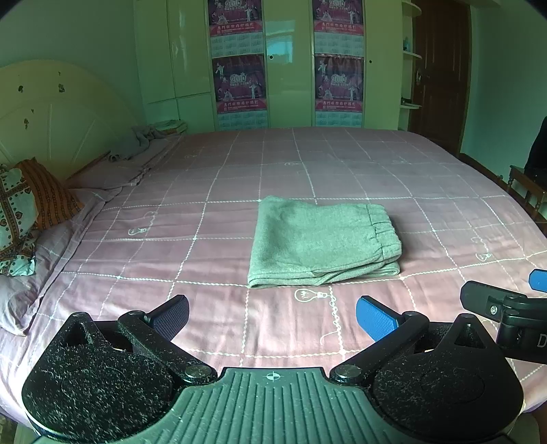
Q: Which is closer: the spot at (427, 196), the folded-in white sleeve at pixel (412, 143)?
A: folded-in white sleeve not found
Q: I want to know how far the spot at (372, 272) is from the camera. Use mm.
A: 471 mm
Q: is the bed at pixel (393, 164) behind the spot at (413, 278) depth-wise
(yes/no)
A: yes
